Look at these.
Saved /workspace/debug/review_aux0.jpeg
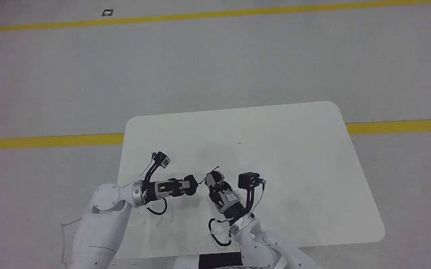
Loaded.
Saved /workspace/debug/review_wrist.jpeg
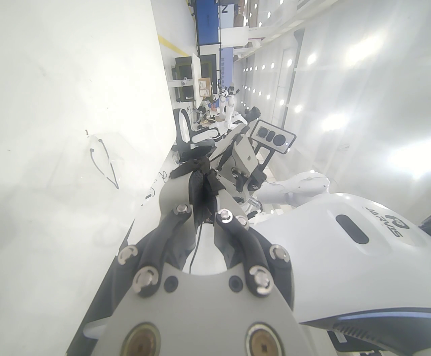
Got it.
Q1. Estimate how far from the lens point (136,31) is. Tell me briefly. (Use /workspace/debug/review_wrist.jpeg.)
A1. The photo places point (136,31) at a depth of 0.40 meters.

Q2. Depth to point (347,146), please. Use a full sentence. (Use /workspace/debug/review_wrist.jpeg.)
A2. The distance between the camera and point (347,146) comes out to 3.71 meters.

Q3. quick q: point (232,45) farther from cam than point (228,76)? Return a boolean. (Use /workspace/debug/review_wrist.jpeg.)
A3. False

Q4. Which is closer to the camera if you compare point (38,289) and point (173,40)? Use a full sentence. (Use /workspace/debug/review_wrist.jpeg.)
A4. Looking at point (38,289) and point (173,40), what sits nearer the lens is point (38,289).

